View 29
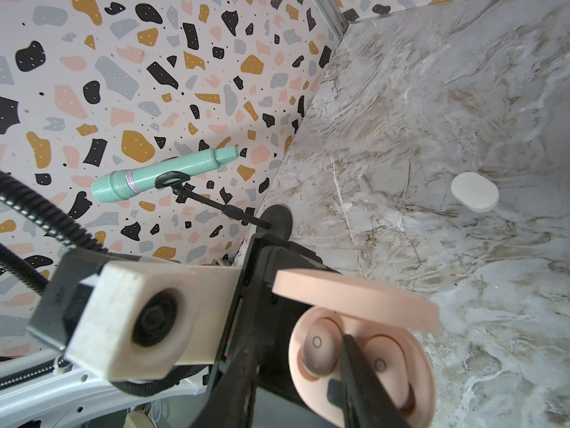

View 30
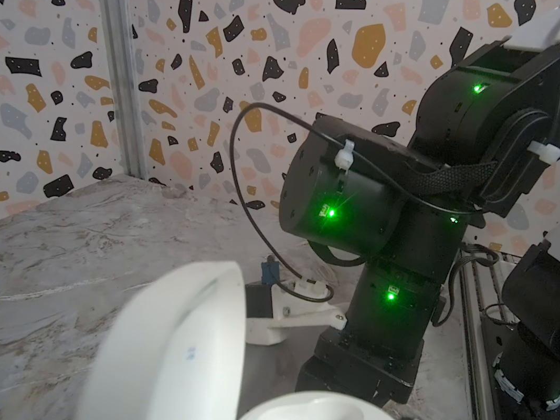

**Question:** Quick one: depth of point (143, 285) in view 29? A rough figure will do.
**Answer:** 8 centimeters.

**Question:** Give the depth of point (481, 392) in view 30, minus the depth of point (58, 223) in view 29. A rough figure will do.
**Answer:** 23 centimeters.

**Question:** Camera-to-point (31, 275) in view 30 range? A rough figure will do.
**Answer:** 49 centimeters.

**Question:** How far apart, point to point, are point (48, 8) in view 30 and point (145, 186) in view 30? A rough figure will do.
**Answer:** 30 centimeters.

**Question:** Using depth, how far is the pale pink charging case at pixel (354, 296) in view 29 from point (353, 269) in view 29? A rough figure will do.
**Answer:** 38 centimeters.

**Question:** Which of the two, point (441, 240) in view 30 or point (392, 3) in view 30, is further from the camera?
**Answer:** Point (392, 3) in view 30.

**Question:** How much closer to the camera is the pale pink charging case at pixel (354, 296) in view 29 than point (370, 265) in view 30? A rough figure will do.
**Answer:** 17 centimeters.

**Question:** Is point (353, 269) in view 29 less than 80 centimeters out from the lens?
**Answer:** Yes.

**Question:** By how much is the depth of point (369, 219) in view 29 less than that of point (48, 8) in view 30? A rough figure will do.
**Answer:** 21 centimeters.

